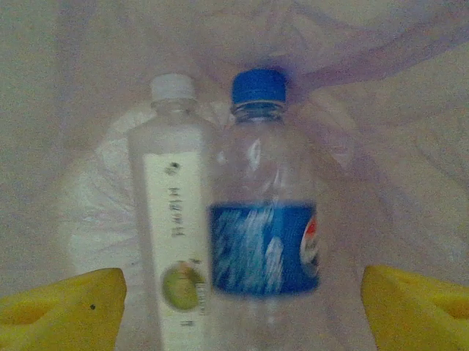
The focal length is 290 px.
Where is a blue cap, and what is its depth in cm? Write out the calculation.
Position in the image: (254, 84)
Edge pixels: (257, 69), (259, 99)
Apparent span = √((259 − 257)² + (99 − 69)²) = 30 px
Physical span ≈ 1.6 cm
Depth = focal length × physical span ÷ apparent span = 290 × 1.6 ÷ 30 = 15.5 cm
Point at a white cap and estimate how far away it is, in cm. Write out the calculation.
Position in the image: (173, 85)
Edge pixels: (152, 87), (193, 86)
Apparent span = √((193 − 152)² + (87 − 86)²) = 41 px
Physical span ≈ 2.7 cm
Depth = focal length × physical span ÷ apparent span = 290 × 2.7 ÷ 41 = 19.1 cm
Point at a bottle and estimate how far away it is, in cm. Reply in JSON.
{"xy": [170, 153], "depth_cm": 17.6}
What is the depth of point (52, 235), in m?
0.23
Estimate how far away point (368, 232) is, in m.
0.18
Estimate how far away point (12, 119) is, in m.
0.14
